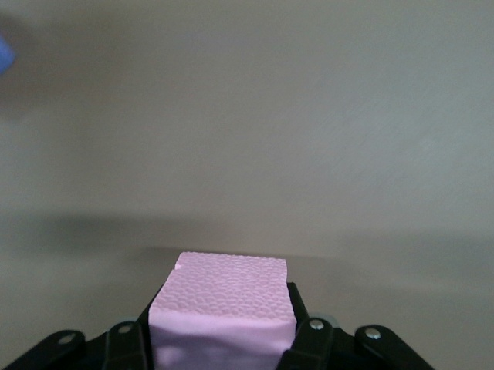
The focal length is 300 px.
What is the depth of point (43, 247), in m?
0.227
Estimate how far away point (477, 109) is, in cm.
22.1
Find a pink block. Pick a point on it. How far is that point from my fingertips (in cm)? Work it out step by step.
Where the fingertips would meet: pixel (229, 294), depth ≈ 16.4 cm
Pink block: pixel (221, 311), depth ≈ 11.0 cm
Ahead = object depth − fingertip depth = 11.0 − 16.4 = -5.4 cm
Right of the fingertips ≈ 0.1 cm
Down from the fingertips ≈ -1.3 cm
Straight-line distance = √(ahead² + right² + down²) = √((-5.4)² + 0.1² + (-1.3)²) = 5.6 cm
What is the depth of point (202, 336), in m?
0.108
